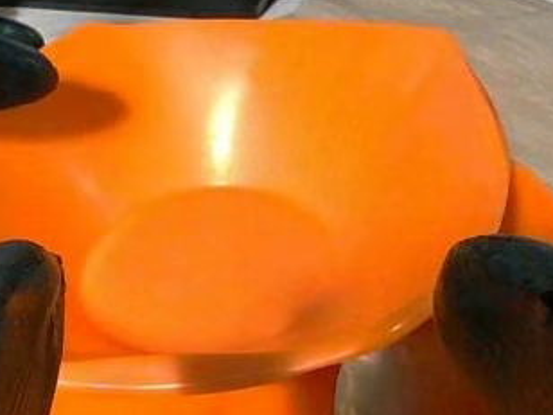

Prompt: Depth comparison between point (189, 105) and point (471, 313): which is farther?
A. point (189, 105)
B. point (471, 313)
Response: A. point (189, 105)

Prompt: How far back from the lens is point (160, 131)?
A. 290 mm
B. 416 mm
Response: A. 290 mm

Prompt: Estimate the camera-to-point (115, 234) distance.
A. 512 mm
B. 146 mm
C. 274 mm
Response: C. 274 mm

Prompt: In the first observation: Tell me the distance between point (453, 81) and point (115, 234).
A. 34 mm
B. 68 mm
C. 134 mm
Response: C. 134 mm

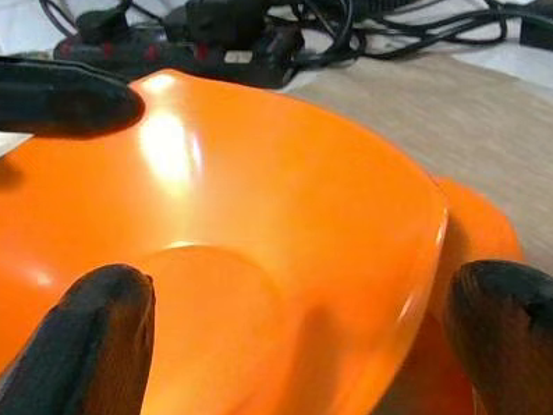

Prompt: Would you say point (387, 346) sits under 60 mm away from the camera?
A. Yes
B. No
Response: B. No

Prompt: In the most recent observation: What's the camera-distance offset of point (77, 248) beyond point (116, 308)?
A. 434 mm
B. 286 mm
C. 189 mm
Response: C. 189 mm

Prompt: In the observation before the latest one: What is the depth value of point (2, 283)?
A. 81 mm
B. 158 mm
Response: A. 81 mm

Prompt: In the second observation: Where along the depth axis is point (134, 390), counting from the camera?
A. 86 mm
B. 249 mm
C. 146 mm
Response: A. 86 mm

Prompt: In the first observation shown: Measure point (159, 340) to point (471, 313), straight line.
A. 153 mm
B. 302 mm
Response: A. 153 mm

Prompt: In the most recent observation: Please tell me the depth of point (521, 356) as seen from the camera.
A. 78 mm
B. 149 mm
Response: A. 78 mm

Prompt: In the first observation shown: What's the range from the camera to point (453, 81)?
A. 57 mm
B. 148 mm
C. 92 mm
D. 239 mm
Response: D. 239 mm

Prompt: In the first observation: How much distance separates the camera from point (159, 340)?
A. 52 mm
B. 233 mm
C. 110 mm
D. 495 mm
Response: B. 233 mm

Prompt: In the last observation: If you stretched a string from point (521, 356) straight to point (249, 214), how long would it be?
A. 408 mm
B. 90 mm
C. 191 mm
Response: C. 191 mm

